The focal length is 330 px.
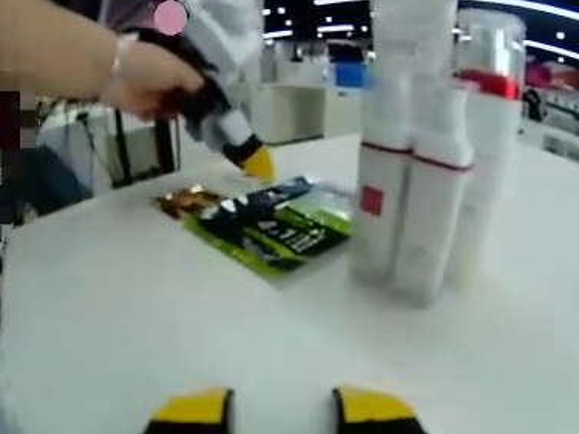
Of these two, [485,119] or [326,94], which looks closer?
[485,119]

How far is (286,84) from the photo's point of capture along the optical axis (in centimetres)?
319.8

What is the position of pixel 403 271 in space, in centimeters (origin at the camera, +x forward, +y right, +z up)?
(16.6, 6.2, -2.8)

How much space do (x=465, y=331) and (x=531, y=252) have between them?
0.137 meters

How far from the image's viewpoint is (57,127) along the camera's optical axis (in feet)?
3.931

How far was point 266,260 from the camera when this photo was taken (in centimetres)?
20.6

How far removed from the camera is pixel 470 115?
147mm

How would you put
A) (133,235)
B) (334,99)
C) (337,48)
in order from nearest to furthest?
(133,235) → (334,99) → (337,48)

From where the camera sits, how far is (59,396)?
104 mm

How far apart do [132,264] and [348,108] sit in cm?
277.1

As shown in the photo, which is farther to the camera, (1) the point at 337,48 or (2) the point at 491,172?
(1) the point at 337,48

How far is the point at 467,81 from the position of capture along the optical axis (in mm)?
145

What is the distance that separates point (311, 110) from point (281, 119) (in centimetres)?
33.9

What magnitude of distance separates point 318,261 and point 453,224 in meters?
0.094

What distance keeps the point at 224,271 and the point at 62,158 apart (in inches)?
52.99

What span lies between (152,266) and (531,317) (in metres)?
0.250

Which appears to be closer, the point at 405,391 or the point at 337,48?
the point at 405,391

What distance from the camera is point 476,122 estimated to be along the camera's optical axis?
14.6 centimetres

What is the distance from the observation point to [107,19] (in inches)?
21.05

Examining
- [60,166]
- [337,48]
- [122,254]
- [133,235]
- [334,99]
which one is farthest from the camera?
[337,48]

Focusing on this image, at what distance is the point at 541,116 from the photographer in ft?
9.403

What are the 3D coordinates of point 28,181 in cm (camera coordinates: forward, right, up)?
(98.1, -103.9, 17.3)

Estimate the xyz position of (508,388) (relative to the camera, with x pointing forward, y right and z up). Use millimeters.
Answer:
(109, 104, -77)
